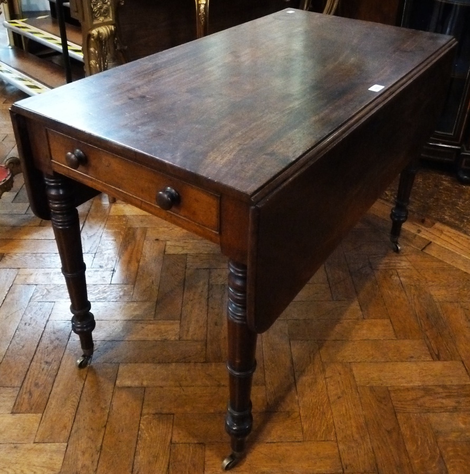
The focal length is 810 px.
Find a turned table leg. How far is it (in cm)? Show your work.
Position in the image: (239, 364)
Opposite edges: (231, 467), (239, 263)
Apparent size = √((239 - 231)² + (467 - 263)²) = 204 px
True size ≈ 46.9 cm
Distance from the camera = focal length · true size / apparent size = 810 · 46.9 / 204 = 186.2 cm
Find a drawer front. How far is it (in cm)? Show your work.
Position in the image: (134, 180)
Opposite edges: (49, 146), (218, 215)
Apparent size = √((218 - 49)² + (215 - 146)²) = 183 px
True size ≈ 39.6 cm
Distance from the camera = focal length · true size / apparent size = 810 · 39.6 / 183 = 175.3 cm
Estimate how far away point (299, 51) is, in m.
2.228
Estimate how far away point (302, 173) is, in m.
1.660
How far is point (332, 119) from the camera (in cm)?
180.5
